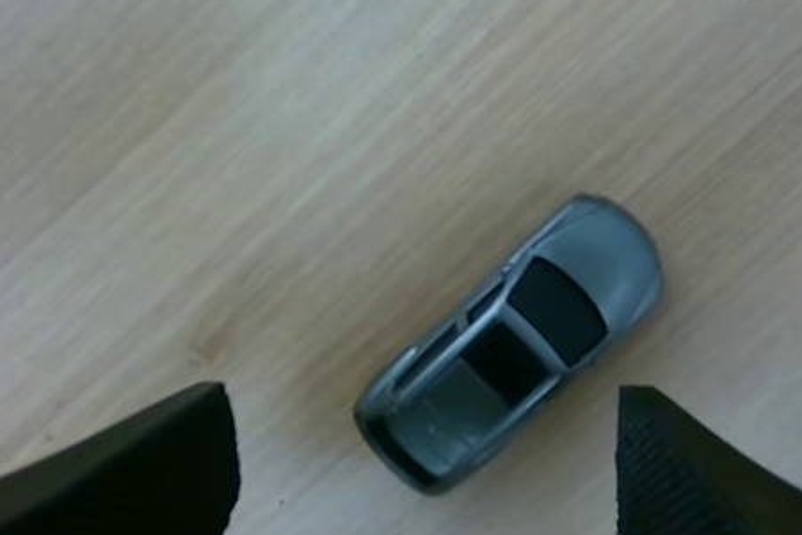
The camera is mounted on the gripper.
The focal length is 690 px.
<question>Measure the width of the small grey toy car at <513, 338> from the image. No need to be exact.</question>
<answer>2 cm</answer>
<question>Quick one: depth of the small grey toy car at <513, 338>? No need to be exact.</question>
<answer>12 cm</answer>
